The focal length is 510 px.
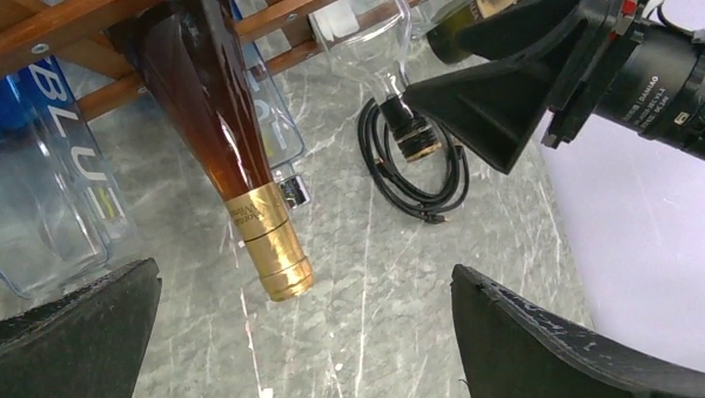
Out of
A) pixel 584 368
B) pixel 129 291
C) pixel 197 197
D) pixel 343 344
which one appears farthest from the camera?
pixel 343 344

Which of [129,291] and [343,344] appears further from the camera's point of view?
[343,344]

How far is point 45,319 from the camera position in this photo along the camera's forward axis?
9.2cm

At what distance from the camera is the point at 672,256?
0.769 meters

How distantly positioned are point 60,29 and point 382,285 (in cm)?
38.4

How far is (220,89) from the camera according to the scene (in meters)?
0.266

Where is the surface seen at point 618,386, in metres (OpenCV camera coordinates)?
(0.035, 0.025, 0.068)

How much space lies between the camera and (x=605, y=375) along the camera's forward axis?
0.074m

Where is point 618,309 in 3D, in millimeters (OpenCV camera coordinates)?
(424, 177, 825)

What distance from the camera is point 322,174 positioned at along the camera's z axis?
0.512m

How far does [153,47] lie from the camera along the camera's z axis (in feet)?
0.838

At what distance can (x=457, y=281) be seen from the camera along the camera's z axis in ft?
0.472

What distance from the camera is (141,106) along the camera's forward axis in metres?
0.401

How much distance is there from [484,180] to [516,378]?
63.1 centimetres

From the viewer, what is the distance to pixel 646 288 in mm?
795

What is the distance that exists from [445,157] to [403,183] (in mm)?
107

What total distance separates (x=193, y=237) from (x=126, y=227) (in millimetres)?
114

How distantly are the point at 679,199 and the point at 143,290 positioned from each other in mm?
824

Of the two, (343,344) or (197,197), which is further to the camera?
(343,344)

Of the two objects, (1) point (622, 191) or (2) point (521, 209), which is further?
(1) point (622, 191)

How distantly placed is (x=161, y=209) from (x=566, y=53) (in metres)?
0.296

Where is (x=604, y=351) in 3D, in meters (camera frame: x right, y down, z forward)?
(0.043, 0.026, 0.087)

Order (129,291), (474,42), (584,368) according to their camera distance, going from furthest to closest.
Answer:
(474,42)
(129,291)
(584,368)
